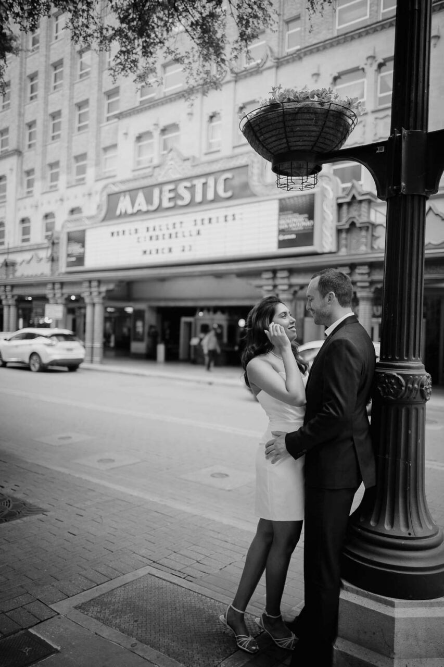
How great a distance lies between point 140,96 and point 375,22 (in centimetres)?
1276

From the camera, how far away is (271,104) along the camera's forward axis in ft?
9.33

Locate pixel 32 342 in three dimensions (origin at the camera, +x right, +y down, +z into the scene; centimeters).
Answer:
(-767, 35, 2092)

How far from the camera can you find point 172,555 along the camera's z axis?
421cm

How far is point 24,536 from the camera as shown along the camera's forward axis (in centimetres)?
447

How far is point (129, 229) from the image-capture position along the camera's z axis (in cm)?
2347

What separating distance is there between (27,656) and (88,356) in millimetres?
22436

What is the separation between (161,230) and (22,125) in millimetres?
16454

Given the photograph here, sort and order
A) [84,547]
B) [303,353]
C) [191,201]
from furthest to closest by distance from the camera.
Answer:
[191,201] > [303,353] > [84,547]

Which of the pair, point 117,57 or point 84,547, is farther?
point 117,57

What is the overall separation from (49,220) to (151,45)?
24.6m

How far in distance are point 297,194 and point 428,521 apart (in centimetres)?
1693

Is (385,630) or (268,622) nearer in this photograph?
(385,630)

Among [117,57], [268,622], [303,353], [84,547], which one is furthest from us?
[303,353]

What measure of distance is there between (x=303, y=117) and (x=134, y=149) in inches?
997

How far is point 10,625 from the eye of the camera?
3.13 metres

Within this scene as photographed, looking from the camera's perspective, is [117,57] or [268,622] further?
[117,57]

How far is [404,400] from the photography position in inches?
103

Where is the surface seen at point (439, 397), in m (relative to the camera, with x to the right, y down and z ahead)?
(6.47, 1.92, 15.39)

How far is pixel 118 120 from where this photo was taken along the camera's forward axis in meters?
27.0

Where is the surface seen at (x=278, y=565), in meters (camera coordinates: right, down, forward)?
(0.33, 1.33, 2.96)

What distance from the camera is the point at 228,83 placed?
73.7ft

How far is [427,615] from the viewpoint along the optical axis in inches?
97.9
